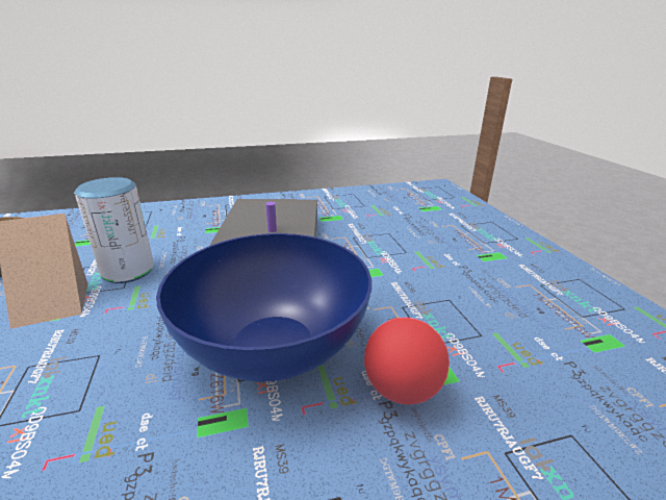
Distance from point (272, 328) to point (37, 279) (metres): 0.270
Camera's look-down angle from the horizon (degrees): 28
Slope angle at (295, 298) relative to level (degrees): 40
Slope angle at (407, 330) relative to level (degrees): 8
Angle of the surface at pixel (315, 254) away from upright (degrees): 16
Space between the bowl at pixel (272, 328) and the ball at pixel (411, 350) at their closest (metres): 0.014
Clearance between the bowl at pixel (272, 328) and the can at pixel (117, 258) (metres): 0.126
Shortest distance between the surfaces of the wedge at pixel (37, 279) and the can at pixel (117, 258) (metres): 0.016
